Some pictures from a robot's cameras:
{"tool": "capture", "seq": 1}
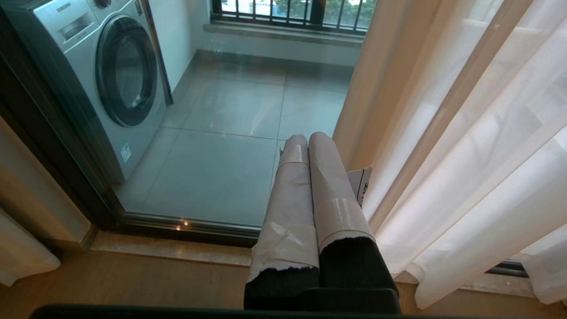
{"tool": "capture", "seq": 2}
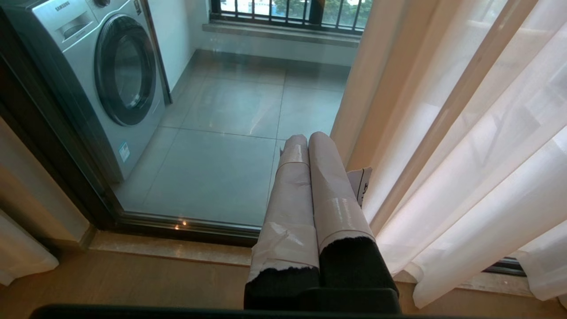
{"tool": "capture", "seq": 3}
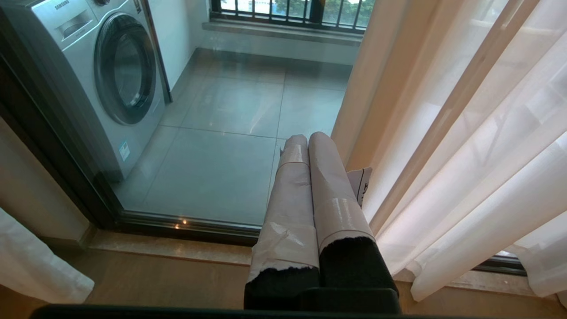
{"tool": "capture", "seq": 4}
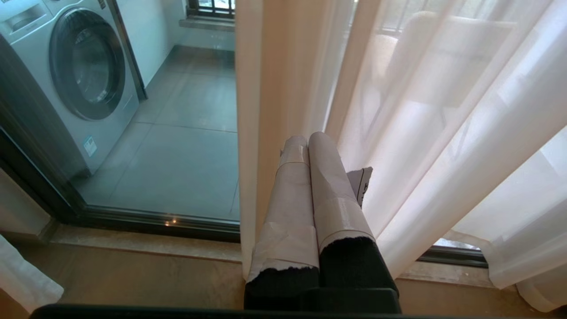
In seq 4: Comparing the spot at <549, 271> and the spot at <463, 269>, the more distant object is the spot at <463, 269>.
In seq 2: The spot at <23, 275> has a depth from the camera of 43.5 inches.
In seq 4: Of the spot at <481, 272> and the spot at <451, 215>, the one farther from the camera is the spot at <481, 272>.
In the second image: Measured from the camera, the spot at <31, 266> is 42.9 inches away.
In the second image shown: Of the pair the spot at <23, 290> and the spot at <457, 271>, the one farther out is the spot at <23, 290>.
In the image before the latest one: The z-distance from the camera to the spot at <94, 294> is 40.8 inches.
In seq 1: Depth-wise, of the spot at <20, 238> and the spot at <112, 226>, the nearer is the spot at <20, 238>.
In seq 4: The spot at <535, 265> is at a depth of 40.2 inches.
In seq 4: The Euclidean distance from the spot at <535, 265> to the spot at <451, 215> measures 20.3 inches.
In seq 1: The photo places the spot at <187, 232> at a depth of 48.5 inches.
